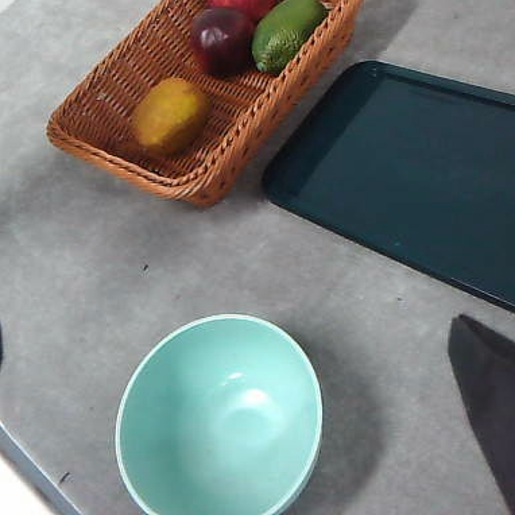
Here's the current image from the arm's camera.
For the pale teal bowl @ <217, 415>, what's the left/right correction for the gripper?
left: 0.5 cm
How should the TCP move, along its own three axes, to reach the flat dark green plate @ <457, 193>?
right: 16.3 cm / down: 8.6 cm / forward: 29.5 cm
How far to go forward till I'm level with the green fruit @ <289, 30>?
about 42.2 cm
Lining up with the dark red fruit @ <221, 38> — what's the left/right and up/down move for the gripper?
left: 0.3 cm / up: 0.3 cm
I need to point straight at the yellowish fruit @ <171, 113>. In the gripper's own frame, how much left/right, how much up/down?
left: 4.4 cm / down: 5.1 cm
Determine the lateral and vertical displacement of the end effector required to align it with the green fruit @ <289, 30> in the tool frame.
right: 5.4 cm / up: 1.2 cm
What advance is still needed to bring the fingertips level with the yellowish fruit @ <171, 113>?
about 38.9 cm
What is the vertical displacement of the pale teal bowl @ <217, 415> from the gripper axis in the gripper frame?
down: 20.2 cm
